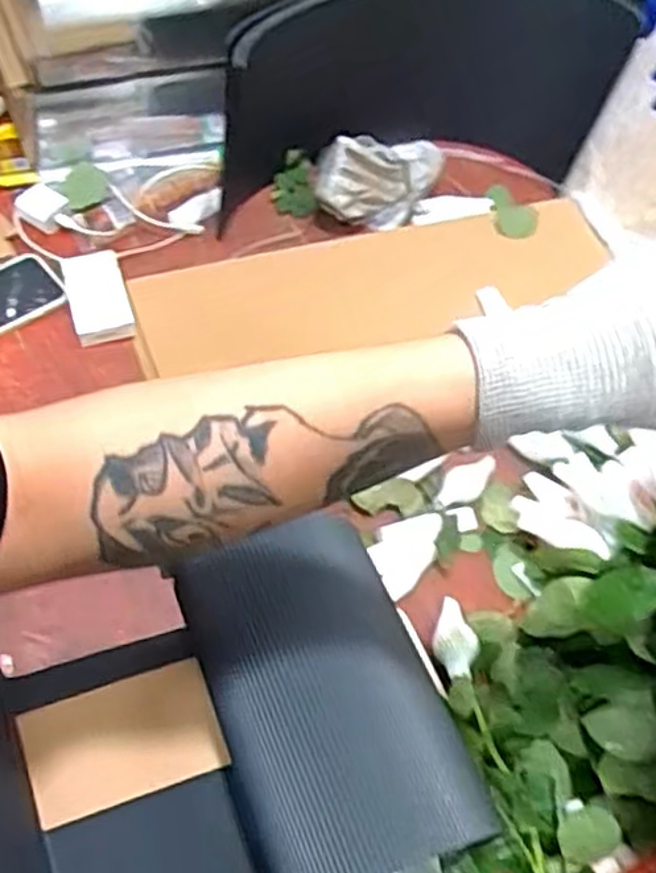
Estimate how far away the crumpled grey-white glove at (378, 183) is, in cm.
91.6
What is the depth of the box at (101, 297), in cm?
83.6
